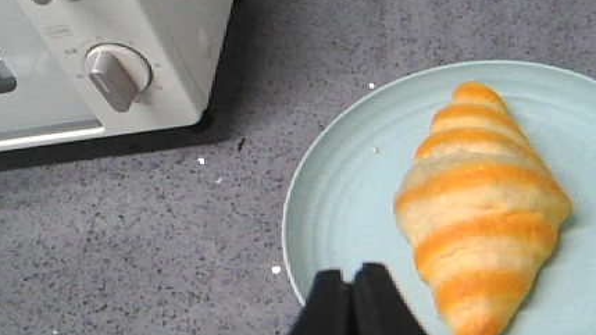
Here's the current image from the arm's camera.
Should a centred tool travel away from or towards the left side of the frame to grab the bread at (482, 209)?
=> Away from.
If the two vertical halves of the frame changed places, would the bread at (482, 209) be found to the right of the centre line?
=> No.
